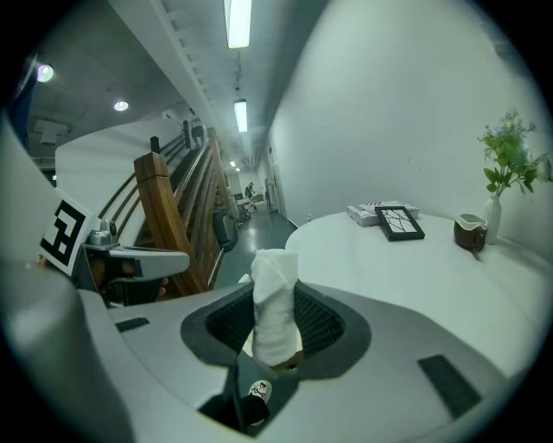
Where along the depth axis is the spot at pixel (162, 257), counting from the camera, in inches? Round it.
Maybe 5 in.
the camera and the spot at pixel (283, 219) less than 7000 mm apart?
Yes.
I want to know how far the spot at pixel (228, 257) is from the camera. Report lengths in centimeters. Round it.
It's roughly 187 cm from the lens.
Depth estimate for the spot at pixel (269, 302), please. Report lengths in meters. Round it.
Approximately 0.09 m.
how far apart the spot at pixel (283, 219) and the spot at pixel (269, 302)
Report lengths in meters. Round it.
About 3.14 m, straight-line.
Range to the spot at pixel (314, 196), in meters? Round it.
Somewhere near 1.39 m.
